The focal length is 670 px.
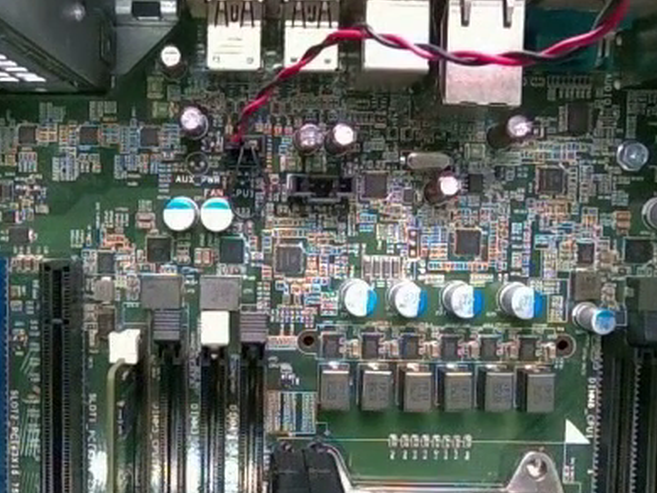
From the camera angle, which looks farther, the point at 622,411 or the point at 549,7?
the point at 622,411

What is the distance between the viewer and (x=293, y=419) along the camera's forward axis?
0.574ft

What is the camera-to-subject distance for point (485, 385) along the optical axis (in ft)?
0.568

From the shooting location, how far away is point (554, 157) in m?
0.178

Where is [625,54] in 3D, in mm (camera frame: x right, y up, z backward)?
(73, 48, -174)

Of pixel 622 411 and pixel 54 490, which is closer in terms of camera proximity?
pixel 54 490

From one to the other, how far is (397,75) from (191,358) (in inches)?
3.37

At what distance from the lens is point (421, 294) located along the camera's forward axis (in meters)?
0.168

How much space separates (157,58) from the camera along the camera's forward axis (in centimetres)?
16.5

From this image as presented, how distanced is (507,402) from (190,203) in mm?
93

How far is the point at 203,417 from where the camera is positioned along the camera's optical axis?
16.9 cm

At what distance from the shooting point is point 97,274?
16.7cm

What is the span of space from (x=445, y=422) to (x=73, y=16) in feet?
0.440

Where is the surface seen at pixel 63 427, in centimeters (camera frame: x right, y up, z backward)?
(-6.5, -4.5, -15.9)

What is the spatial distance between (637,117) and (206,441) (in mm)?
138

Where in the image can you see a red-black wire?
(418, 48)

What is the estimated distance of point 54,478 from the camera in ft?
0.527
